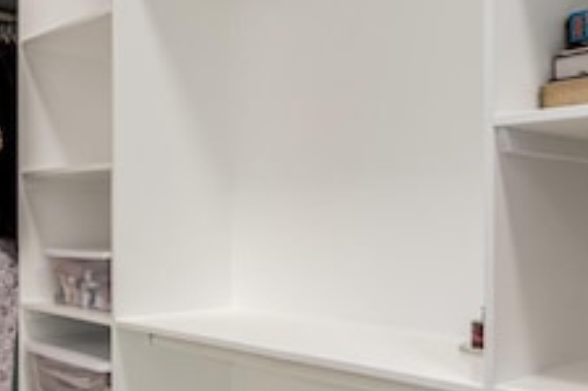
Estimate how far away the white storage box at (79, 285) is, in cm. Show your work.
Edges: (49, 269), (111, 269)
Physical span ≈ 17.6 cm
Span in pixels = 111 - 49 = 62 px
Focal length ≈ 780 px
Depth = focal length * physical span / span in pixels = 780 * 17.6 / 62 = 221.4 cm
